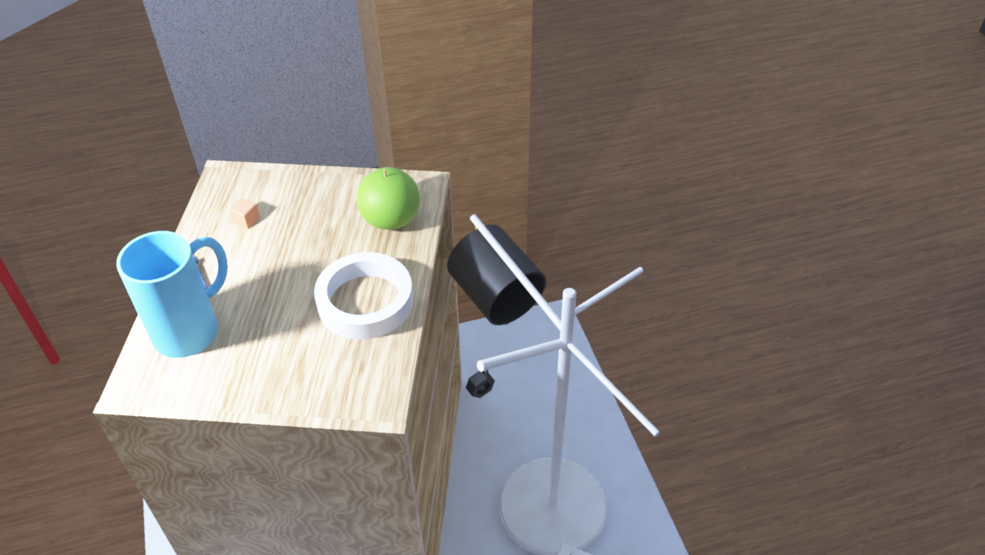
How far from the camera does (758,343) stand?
2521mm

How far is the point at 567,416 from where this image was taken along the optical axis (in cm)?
138.7

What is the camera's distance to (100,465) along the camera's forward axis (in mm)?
2282

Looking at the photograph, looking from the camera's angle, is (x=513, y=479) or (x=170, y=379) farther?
(x=513, y=479)

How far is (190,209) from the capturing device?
107.3 cm

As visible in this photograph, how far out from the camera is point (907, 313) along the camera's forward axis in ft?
8.492

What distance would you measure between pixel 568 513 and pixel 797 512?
3.703ft

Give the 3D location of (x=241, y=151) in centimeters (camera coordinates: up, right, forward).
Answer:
(38.9, -77.8, 283.4)

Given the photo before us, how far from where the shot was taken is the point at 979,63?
3397 mm

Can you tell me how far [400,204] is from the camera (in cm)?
100.4

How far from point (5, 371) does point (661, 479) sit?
1767 millimetres

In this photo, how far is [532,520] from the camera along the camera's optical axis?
125.7 cm

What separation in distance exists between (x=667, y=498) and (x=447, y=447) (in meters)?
1.034

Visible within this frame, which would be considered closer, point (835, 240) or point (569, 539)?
point (569, 539)

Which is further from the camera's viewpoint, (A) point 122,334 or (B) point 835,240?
(B) point 835,240

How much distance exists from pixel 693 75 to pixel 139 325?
9.080 ft

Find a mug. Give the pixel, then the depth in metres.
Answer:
(174, 296), 0.864 metres

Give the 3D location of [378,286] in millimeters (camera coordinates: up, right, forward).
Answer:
(-10, -123, 989)
